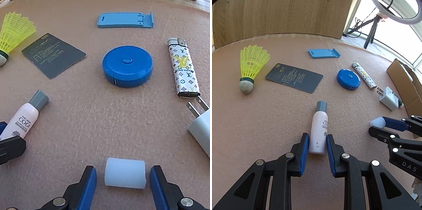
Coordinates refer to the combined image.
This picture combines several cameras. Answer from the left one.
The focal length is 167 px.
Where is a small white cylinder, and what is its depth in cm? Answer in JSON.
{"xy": [125, 172], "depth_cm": 11.6}
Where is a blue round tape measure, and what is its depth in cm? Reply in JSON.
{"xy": [127, 66], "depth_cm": 15.1}
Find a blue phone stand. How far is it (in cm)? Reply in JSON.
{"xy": [125, 19], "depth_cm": 19.9}
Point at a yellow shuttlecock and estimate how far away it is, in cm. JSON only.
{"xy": [13, 34], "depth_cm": 17.3}
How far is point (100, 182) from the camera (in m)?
0.126
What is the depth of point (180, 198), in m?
0.080
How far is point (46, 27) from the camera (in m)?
0.217
